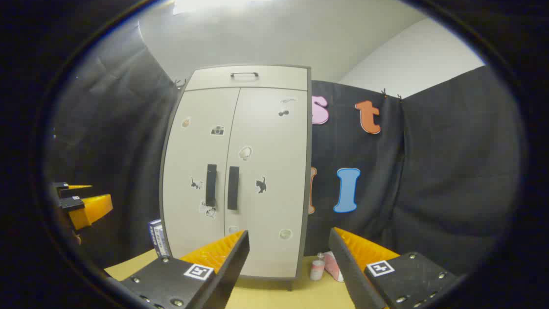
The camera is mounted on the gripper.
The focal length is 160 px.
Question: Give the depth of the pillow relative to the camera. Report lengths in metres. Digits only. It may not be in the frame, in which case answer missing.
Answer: missing

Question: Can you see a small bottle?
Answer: yes

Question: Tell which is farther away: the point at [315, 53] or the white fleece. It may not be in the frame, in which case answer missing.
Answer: missing

